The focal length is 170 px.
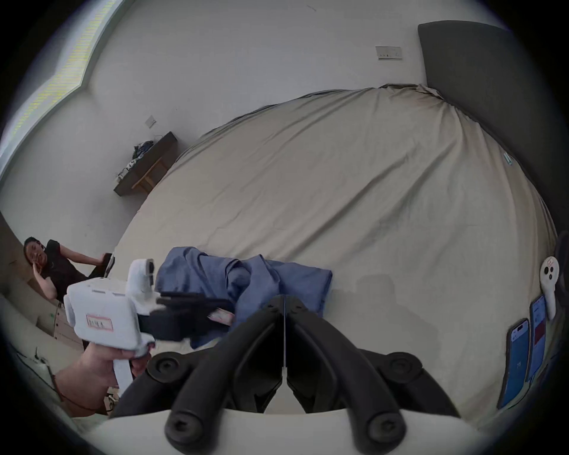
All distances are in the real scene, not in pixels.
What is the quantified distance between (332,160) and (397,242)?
265mm

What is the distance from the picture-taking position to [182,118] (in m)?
1.19

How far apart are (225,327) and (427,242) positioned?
332 mm

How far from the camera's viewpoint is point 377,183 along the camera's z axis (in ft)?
0.99

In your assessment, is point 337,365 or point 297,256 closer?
point 337,365

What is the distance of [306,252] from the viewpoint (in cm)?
27.3

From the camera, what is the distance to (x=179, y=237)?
44.8 centimetres

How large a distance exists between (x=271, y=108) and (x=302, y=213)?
3.432ft

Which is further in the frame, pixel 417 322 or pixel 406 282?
pixel 406 282

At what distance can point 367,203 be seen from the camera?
283mm

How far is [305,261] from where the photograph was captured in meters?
0.27

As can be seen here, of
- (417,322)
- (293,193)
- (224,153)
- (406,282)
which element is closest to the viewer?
(417,322)

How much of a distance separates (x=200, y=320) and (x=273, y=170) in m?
0.40

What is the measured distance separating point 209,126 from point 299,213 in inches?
58.37

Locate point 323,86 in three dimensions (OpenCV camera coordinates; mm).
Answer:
(270, -972, 866)

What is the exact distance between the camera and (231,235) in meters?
0.36

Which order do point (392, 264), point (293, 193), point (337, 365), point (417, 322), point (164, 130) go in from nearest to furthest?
point (337, 365)
point (417, 322)
point (392, 264)
point (293, 193)
point (164, 130)

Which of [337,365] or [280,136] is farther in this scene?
[280,136]

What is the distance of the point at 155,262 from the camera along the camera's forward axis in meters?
0.43

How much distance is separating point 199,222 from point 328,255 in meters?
0.37

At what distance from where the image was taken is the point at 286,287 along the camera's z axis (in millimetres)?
207

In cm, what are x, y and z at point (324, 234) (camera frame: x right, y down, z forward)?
(6.8, 1.1, 28.1)

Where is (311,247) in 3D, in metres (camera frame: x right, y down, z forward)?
(0.044, 0.033, 0.277)
